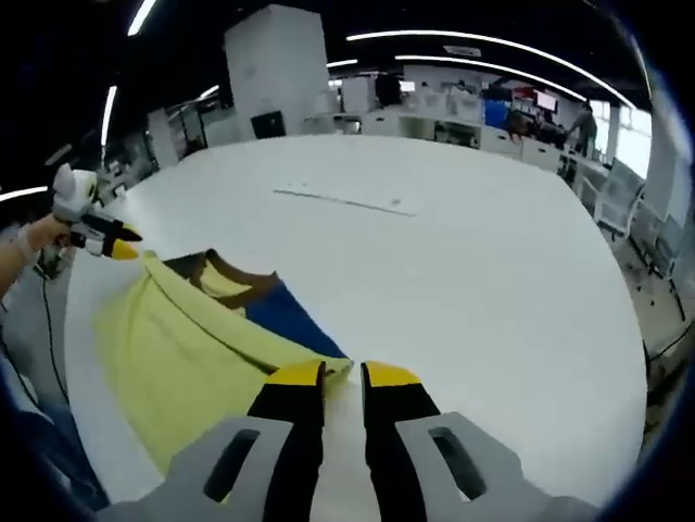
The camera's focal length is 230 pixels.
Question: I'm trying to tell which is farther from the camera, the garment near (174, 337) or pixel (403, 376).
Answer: The garment near (174, 337)

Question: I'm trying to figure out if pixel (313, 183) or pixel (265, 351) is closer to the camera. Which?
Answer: Pixel (265, 351)

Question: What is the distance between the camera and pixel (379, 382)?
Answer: 3.5 inches

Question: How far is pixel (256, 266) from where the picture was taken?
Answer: 10.7 inches

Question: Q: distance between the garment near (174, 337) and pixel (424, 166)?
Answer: 23.2 inches

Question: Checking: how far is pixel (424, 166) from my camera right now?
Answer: 20.1 inches

